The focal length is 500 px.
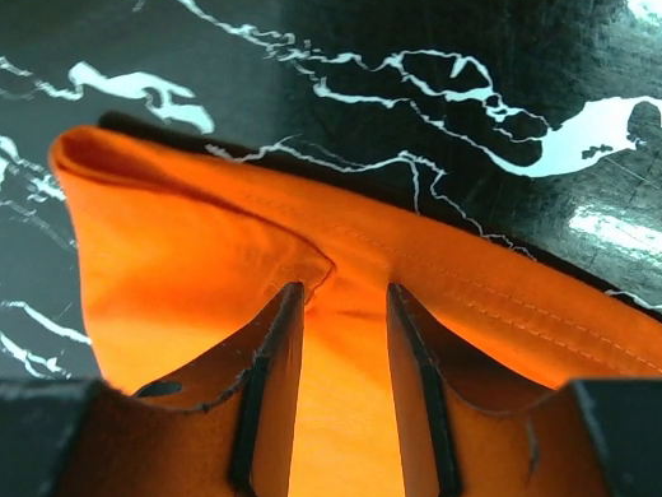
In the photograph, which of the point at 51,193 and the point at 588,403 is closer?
the point at 588,403

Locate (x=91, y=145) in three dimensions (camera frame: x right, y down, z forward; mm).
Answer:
(-78, -33, 163)

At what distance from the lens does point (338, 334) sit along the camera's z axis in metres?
0.18

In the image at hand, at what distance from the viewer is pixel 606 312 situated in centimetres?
13.2

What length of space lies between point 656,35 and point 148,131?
0.14 metres

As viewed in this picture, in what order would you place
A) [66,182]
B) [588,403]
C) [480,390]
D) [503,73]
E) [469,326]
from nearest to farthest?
[588,403], [480,390], [503,73], [469,326], [66,182]

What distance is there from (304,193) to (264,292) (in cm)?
4.2

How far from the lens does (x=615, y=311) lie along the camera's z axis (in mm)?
132

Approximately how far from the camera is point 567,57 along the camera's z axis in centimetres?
10.8

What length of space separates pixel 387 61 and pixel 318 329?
95 mm

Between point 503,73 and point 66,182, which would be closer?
point 503,73

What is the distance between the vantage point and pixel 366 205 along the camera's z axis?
144mm

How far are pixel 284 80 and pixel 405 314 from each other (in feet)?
0.23

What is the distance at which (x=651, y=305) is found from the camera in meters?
0.13

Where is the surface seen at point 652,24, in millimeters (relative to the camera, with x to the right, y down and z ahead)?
(67, -46, 98)

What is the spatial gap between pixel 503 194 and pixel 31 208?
18.7cm

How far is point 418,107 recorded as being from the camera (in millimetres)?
126

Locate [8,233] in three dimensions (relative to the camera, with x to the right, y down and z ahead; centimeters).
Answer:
(-14.4, -0.7, 22.5)

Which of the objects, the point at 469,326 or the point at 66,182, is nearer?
the point at 469,326

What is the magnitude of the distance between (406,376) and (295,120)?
0.08m

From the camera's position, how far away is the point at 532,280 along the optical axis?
0.14m

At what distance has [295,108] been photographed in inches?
5.48

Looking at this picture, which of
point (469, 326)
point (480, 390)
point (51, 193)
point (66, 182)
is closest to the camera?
point (480, 390)
